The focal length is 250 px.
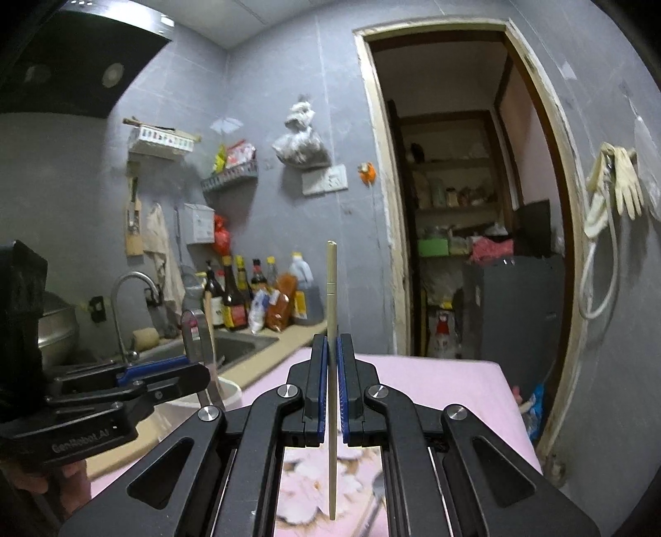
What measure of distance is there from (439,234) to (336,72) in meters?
1.44

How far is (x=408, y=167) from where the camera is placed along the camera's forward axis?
1889mm

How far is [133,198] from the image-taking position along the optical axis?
2.233 ft

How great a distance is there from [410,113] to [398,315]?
5.957 feet

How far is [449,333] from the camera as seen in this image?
1.62 metres

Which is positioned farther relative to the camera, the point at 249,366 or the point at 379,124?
the point at 379,124

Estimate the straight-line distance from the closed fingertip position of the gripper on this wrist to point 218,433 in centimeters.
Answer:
7.9

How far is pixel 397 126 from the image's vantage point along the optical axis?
163.4 cm

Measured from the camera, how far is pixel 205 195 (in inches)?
40.00

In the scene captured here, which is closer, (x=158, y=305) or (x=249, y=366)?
(x=249, y=366)

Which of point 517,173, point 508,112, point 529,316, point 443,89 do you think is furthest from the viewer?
point 443,89

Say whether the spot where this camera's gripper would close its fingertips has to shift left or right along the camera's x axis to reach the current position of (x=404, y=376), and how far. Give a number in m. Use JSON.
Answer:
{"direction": "right", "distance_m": 0.144}

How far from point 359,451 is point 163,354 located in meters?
0.71

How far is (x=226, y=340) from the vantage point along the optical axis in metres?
0.80

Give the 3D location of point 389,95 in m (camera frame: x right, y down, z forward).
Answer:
(0.534, -1.570, 1.755)

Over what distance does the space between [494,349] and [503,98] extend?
5.620ft

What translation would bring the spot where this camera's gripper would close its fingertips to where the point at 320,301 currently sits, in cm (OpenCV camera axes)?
(-2.8, 5.3, 76.7)

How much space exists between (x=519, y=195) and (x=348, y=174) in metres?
1.47

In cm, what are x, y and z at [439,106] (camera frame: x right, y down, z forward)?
(93.9, -141.9, 163.4)

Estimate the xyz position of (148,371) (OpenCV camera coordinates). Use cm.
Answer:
(-11.0, 5.9, 12.0)

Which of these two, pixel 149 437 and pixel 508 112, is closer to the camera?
pixel 149 437

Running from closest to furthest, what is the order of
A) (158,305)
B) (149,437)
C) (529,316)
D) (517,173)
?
(149,437)
(158,305)
(529,316)
(517,173)

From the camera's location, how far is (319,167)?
0.87 meters

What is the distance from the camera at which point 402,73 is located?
145.3 cm

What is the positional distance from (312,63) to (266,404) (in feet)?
4.05

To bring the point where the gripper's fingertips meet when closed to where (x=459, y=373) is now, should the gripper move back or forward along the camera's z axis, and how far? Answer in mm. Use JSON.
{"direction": "forward", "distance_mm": 289}

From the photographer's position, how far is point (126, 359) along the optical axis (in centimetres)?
53.4
